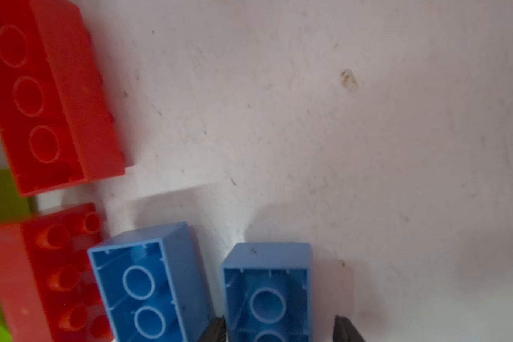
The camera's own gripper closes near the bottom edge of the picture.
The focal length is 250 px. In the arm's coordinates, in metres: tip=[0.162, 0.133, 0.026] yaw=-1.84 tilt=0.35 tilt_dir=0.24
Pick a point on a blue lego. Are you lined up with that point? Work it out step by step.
Blue lego: at (268, 263)
Where the gripper would land: (274, 330)
Offset right in the image ≈ -0.002 m
Offset up in the image ≈ 0.025 m
Image right, in the arm's axes = (cos(yaw), sin(yaw)) = (cos(-1.84), sin(-1.84)) = (-0.266, -0.964)
Image up, in the arm's axes = (-sin(yaw), cos(yaw)) = (0.964, -0.266)
Move = offset right * image right + offset up * image up = -0.002 * (-0.266, -0.964) + 0.025 * (0.964, -0.266) = (0.025, -0.005) m
New position = tip + move = (0.162, 0.133) + (0.025, -0.005) = (0.187, 0.128) m
Distance to move = sqrt(0.025^2 + (-0.005)^2) = 0.025 m
Lined up (within 0.02 m)? 0.025 >= 0.02, so no
